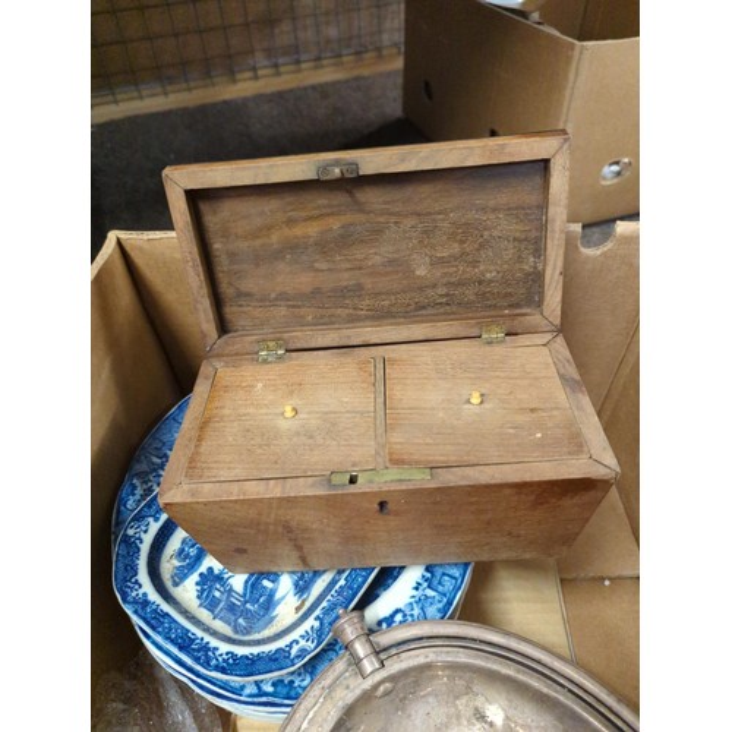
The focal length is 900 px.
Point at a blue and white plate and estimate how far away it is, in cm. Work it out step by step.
Pixel: (227, 593)
Edge pixels: (116, 555), (453, 617)
Span in the image = sqrt((453 - 116)**2 + (617 - 555)**2) = 343 px
Physical span ~ 24.2 cm
Distance = focal length * physical span / span in the image = 900 * 24.2 / 343 = 63.5 cm
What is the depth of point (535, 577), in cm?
77.0
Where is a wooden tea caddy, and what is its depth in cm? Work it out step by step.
Pixel: (384, 357)
Edge pixels: (375, 151), (388, 564)
Span in the image = sqrt((388 - 375)**2 + (564 - 151)**2) = 413 px
Physical span ~ 27.9 cm
Distance = focal length * physical span / span in the image = 900 * 27.9 / 413 = 60.8 cm
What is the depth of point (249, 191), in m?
0.606
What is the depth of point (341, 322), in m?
0.654
